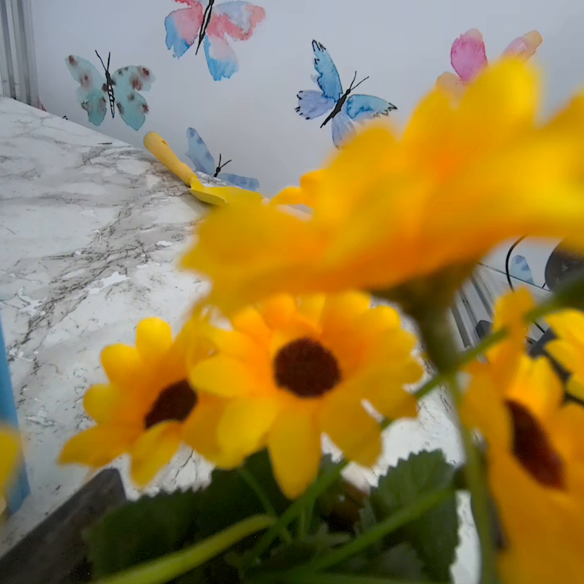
Should the end effector go left or right so it's aligned with the yellow scoop @ (212, 195)? -> left
How far is the yellow scoop @ (212, 195) from where the picture was taken? -> roughly 16.7 inches
